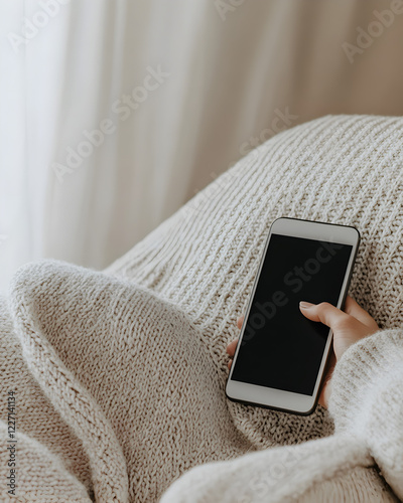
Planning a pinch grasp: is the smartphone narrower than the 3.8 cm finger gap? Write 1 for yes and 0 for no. 0
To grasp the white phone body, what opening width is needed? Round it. 6 cm
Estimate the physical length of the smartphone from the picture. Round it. 14 cm
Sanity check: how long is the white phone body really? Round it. 14 cm
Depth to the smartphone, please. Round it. 71 cm
